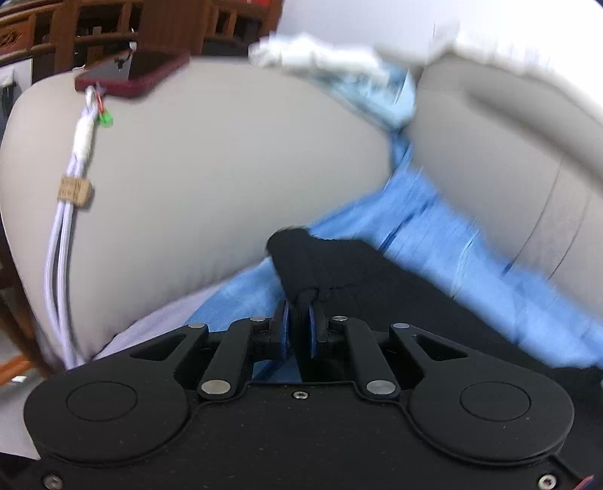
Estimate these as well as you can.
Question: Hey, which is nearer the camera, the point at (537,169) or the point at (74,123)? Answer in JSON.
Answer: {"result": "point at (74,123)"}

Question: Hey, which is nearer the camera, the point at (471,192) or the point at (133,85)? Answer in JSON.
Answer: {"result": "point at (133,85)"}

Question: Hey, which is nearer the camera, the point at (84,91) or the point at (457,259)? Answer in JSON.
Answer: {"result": "point at (84,91)"}

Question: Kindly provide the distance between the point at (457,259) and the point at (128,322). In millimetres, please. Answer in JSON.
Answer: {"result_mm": 398}

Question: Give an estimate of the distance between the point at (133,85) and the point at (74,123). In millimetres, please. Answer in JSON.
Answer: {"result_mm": 64}

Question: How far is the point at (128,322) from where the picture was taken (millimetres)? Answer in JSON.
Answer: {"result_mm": 180}

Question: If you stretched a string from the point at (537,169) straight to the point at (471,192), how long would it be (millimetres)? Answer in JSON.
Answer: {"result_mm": 146}

